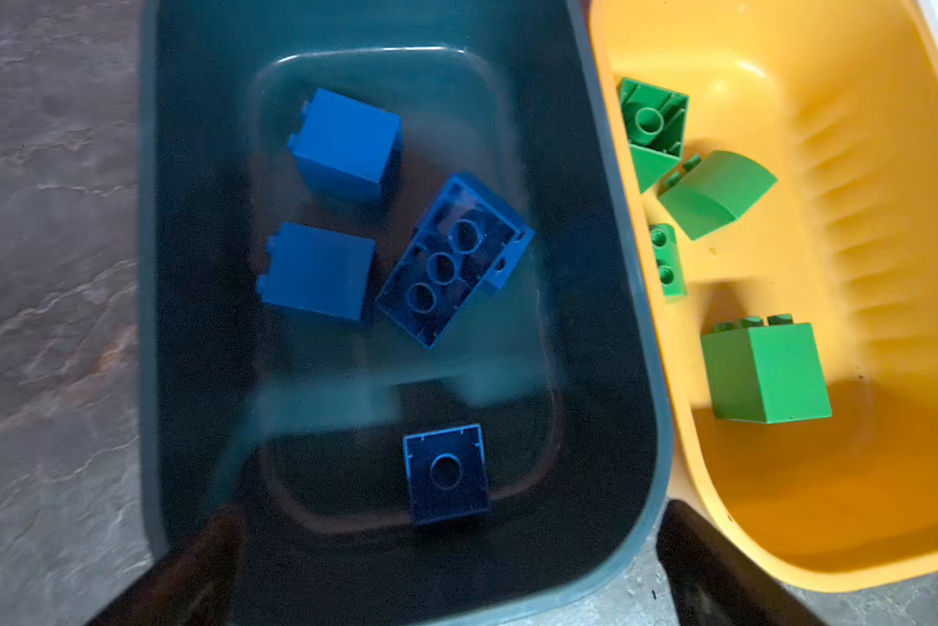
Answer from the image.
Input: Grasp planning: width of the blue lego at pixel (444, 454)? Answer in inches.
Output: Somewhere near 1.2 inches.
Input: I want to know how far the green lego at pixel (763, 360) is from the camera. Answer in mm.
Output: That's 184 millimetres.
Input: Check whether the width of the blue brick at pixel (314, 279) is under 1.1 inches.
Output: No
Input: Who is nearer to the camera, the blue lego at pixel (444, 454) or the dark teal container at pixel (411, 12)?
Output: Pretty sure it's the blue lego.
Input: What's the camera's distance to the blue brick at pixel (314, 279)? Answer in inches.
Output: 6.7 inches.
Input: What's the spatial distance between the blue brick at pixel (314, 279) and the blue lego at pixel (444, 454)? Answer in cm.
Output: Approximately 8.4 centimetres.
